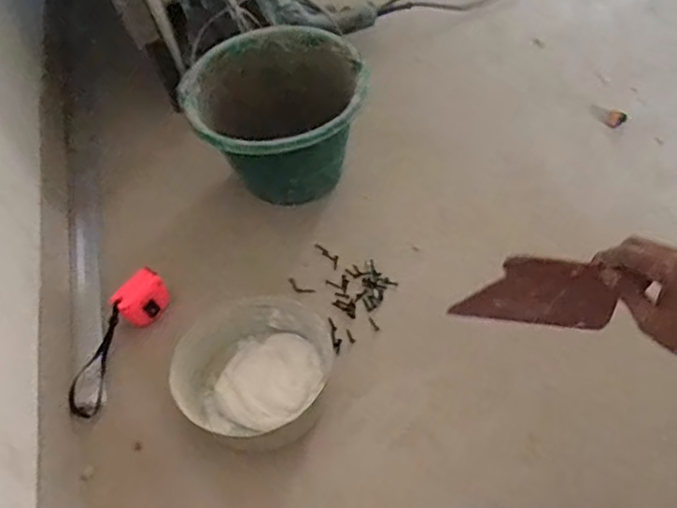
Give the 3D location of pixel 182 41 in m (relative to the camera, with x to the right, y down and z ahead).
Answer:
(-0.276, -0.377, 1.168)

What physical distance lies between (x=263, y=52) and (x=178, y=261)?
35.8cm

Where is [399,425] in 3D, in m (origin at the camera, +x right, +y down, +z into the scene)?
(0.075, 0.211, 0.800)

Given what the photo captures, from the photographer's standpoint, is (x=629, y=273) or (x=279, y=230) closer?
(x=629, y=273)

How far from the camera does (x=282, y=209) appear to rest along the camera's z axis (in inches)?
40.42

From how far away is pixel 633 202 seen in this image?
3.157 feet

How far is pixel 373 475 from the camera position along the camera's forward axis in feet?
2.510

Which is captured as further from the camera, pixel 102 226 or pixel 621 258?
pixel 102 226

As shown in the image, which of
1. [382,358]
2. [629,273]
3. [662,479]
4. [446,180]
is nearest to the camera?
[629,273]

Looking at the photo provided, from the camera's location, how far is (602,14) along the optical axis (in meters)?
1.184

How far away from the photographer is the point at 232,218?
106.2 centimetres

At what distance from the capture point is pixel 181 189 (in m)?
1.071

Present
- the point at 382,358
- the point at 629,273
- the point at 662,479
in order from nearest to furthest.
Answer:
the point at 629,273, the point at 662,479, the point at 382,358

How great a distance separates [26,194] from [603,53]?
95.1 centimetres

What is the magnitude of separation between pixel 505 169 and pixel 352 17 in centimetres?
48.8

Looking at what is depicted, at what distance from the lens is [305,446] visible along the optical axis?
77.6 centimetres

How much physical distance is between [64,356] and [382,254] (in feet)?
1.447

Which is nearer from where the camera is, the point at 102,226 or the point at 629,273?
the point at 629,273

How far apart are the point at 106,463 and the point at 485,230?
1.947ft

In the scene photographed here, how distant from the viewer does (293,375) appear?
0.813 m

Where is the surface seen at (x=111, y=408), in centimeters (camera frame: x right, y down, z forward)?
(-28.9, 19.7, 84.4)

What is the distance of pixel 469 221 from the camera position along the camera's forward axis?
3.175 feet

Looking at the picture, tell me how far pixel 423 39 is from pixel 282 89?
1.235 ft
